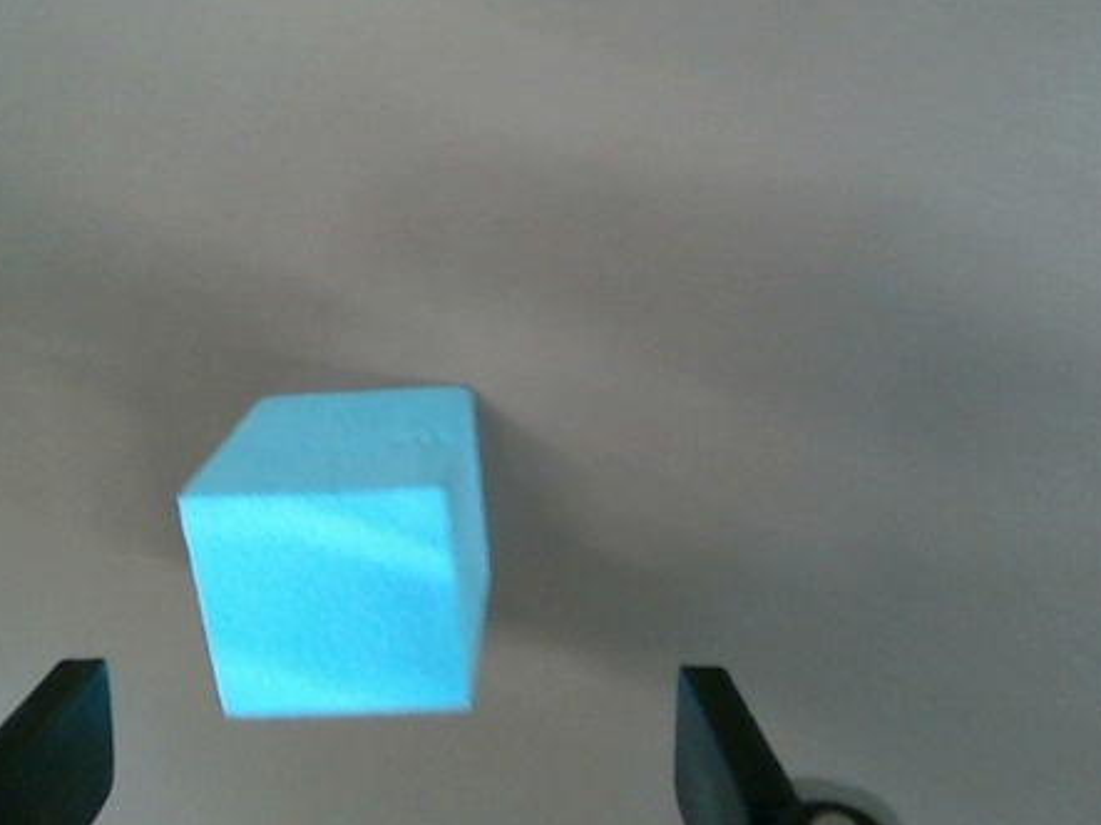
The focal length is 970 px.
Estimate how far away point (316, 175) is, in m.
0.246
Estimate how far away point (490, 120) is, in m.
0.238
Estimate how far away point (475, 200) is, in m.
0.244
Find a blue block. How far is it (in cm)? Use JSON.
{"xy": [336, 525], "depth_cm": 20.7}
